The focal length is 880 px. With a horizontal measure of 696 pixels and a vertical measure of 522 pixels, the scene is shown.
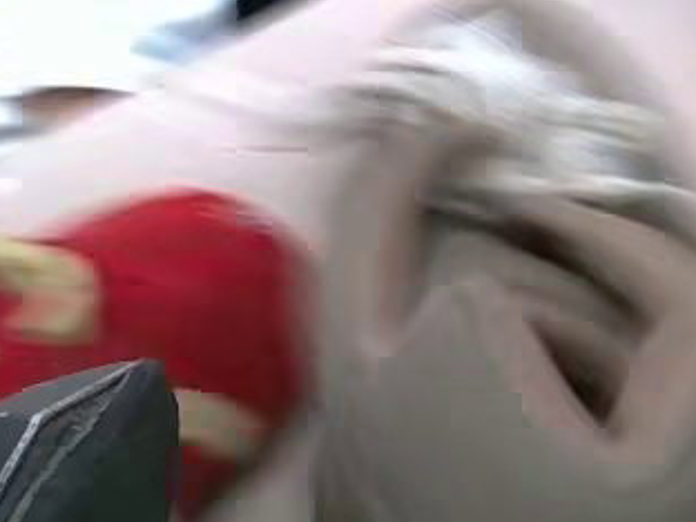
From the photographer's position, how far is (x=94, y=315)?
16.7cm

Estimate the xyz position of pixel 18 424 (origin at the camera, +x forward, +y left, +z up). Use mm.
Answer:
(73, 27, -14)

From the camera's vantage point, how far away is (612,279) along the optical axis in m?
0.100

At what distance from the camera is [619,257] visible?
3.95 inches

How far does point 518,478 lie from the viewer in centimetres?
7.7

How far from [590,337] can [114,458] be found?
50mm

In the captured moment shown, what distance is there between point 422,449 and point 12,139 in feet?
1.560

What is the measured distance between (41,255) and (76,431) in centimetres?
10.3

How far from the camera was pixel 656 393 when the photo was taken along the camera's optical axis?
3.37 inches

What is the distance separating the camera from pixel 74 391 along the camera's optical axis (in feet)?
0.269

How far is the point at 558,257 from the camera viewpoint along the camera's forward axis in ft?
0.349

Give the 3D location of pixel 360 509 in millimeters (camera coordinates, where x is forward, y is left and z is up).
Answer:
(89, -1, -26)

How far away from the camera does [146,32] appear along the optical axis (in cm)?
49.7

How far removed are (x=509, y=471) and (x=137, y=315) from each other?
0.359 ft

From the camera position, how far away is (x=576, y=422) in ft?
0.268

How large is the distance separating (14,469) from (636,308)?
0.214 feet

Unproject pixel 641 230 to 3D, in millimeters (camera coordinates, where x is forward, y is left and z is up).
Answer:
(105, -35, 4)
